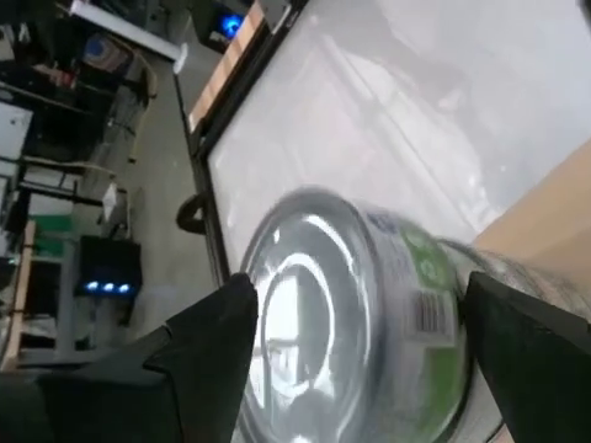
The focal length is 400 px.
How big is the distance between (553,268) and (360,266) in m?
0.20

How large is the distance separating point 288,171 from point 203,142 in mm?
310

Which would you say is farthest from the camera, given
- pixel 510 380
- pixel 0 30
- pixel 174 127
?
pixel 174 127

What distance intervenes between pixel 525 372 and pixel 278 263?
2.76 inches

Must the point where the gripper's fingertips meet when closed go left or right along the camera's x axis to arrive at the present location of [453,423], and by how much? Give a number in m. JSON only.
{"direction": "right", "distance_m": 0.024}

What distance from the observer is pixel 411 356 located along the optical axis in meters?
0.09

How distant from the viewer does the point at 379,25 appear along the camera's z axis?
19.03 inches

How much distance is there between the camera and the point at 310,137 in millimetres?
552

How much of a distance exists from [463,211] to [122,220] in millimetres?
4207

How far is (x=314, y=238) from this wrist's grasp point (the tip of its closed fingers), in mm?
20

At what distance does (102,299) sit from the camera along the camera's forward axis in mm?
3695

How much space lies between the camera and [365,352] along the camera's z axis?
0.290ft

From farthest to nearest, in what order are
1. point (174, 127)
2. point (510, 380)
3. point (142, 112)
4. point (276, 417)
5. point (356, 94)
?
1. point (142, 112)
2. point (174, 127)
3. point (356, 94)
4. point (276, 417)
5. point (510, 380)

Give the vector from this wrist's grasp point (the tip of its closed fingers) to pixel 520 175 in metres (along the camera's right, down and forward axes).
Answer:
(0.163, -0.057, 0.200)

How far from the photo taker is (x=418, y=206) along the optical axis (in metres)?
0.38

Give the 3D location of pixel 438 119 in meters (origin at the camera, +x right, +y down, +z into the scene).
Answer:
(0.141, -0.100, 0.383)

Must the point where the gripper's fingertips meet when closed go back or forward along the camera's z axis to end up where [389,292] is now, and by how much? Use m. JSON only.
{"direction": "back", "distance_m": 0.019}

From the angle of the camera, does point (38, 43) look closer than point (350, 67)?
Yes

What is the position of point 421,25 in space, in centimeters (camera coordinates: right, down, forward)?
(13.8, -21.5, 42.7)

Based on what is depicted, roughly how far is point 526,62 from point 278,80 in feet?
1.34

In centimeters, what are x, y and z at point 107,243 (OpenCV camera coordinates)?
(-164.5, 19.1, 361.4)

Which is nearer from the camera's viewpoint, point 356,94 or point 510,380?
point 510,380

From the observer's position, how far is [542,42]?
12.40 inches

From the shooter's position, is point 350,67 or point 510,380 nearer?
point 510,380

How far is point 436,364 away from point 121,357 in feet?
0.23

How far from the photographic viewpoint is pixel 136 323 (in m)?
3.37

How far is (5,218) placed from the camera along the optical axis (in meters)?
3.72
